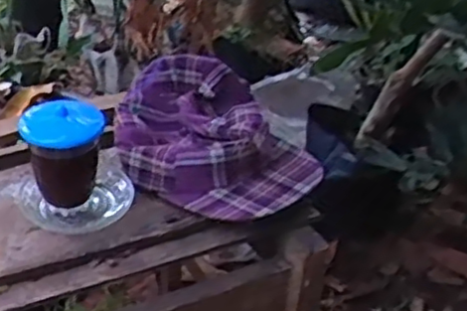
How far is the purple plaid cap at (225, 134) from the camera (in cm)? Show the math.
Opposite edges: (148, 63), (280, 210)
True size ≈ 21.9 cm
Size in the image = sqrt((280 - 148)^2 + (210 - 63)^2) = 198 px
Focal length ≈ 680 px
Depth = focal length * true size / size in the image = 680 * 21.9 / 198 = 75.2 cm
